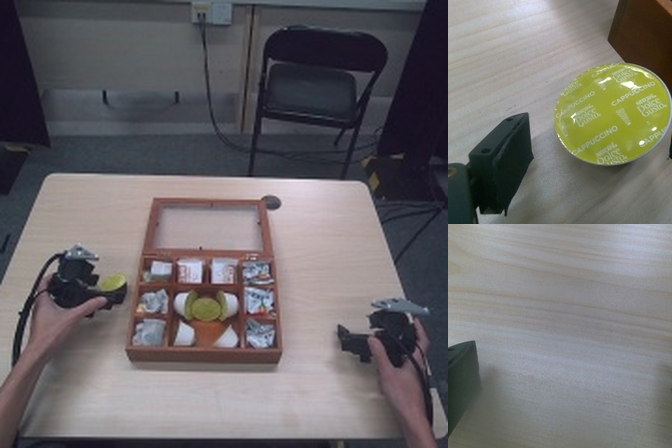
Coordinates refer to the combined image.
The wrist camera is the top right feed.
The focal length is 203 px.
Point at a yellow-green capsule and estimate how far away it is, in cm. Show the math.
Position in the image: (614, 112)
Edge pixels: (613, 64), (613, 164)
Span in pixels = 164 - 64 = 100 px
Physical span ≈ 4.3 cm
Distance = focal length · physical span / span in pixels = 203 · 4.3 / 100 = 8.7 cm
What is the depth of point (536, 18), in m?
0.15
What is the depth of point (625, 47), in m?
0.14
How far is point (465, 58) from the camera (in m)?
0.13
